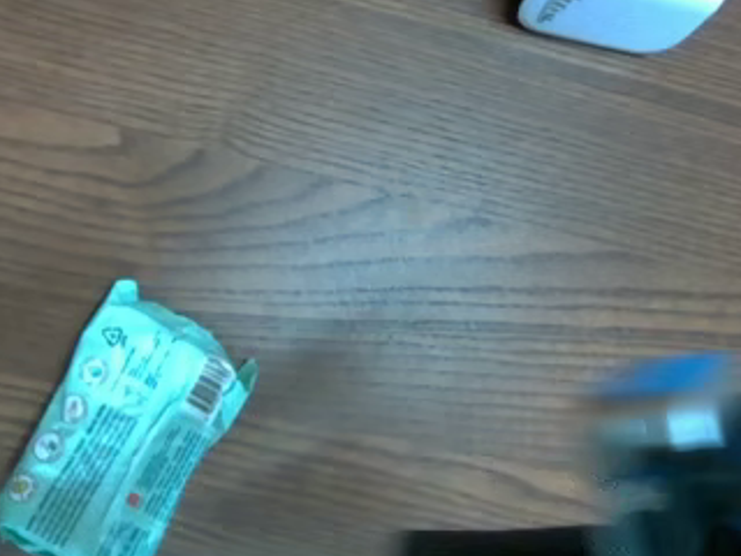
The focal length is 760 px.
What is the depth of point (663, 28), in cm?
36.9
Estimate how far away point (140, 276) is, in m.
0.353
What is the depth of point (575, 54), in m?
0.395
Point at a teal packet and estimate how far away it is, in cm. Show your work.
Pixel: (151, 397)
Endpoints: (51, 401), (186, 481)
Size in pixels = √((186 − 51)² + (481 − 401)²) = 157 px
Physical size ≈ 6.8 cm
Distance from the camera = focal length × physical size / size in pixels = 760 × 6.8 / 157 = 32.9 cm
